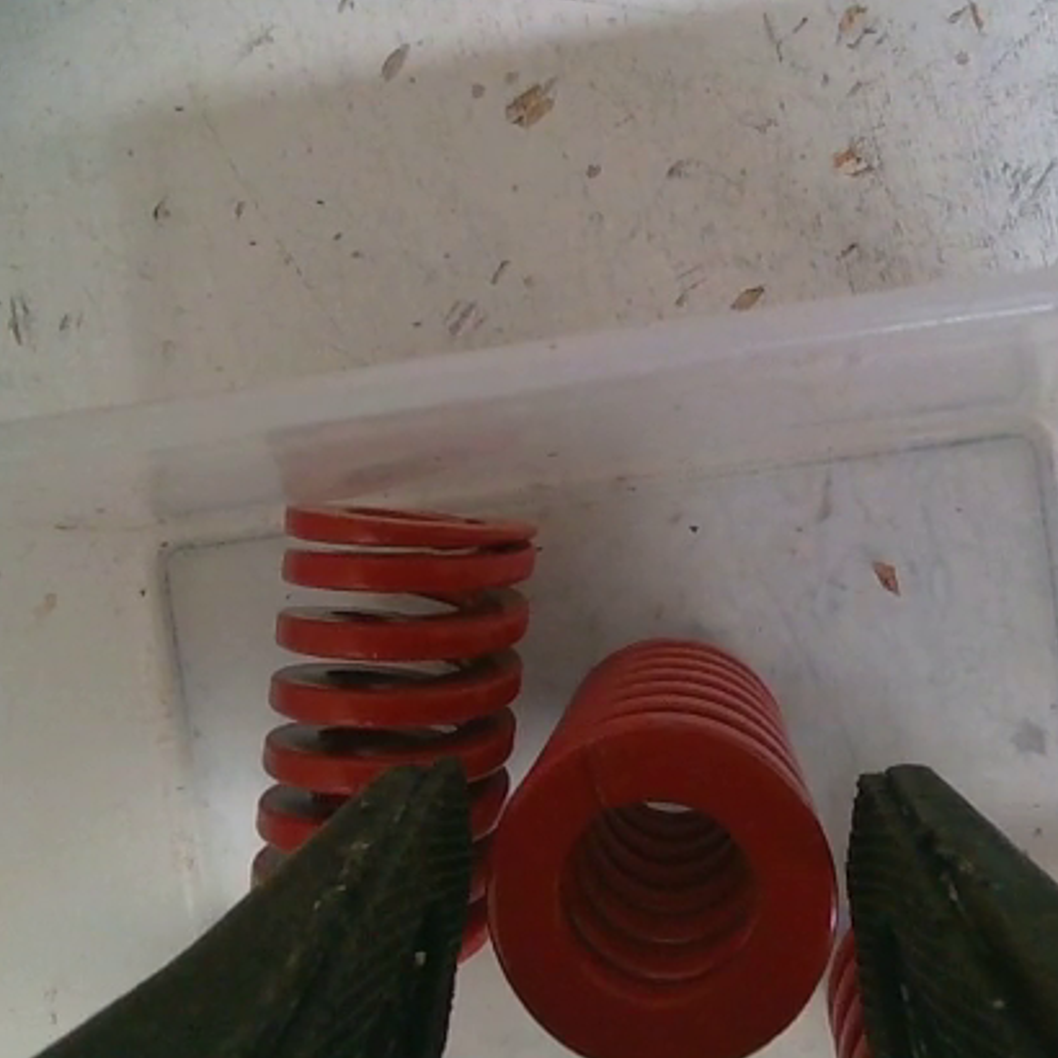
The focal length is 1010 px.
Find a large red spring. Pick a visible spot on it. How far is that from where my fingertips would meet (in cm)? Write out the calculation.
Where the fingertips would meet: at (671, 823), depth ≈ 9.5 cm
Large red spring: at (661, 894), depth ≈ 9.3 cm
Forward = object depth - fingertip depth = 9.3 - 9.5 = -0.2 cm
Right of the fingertips ≈ -0.1 cm
Down from the fingertips ≈ 0.6 cm
Total distance = √(forward² + right² + down²) = √((-0.2)² + (-0.1)² + 0.6²) = 0.6 cm
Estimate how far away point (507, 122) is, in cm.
13.7
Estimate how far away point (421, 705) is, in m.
0.108
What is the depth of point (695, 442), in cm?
13.5
